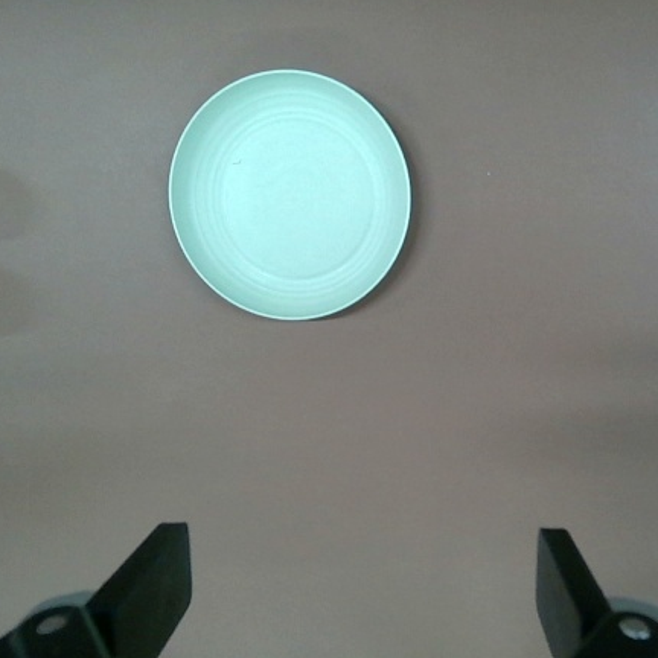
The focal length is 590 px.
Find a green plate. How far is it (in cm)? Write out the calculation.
Pixel: (291, 194)
Endpoints: (290, 70), (290, 320)
Size in the image = 320 - 70 = 250 px
Real size: about 23.1 cm
Depth = focal length * real size / size in the image = 590 * 23.1 / 250 = 54.5 cm
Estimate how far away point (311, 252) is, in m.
0.574
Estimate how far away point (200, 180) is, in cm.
56.3
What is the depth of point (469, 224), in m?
0.563
